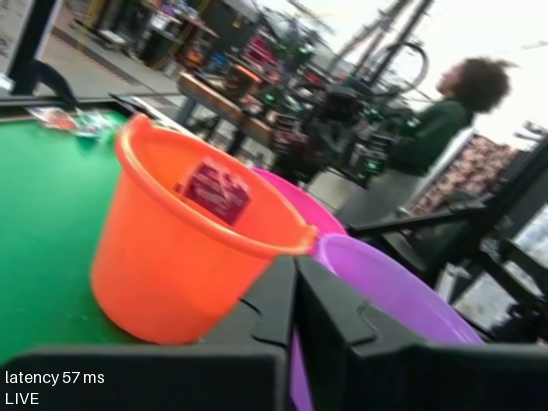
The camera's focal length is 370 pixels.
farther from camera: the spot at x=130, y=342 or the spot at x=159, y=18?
spot at x=159, y=18

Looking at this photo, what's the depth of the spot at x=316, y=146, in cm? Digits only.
55.3

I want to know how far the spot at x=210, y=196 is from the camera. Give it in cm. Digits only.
37.0

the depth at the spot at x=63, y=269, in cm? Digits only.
30.5

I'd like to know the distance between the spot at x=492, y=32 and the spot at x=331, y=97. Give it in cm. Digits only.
401.5

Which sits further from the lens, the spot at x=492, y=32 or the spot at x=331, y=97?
spot at x=492, y=32

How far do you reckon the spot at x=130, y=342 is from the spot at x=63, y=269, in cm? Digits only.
8.9

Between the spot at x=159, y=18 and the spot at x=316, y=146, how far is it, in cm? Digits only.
518.6

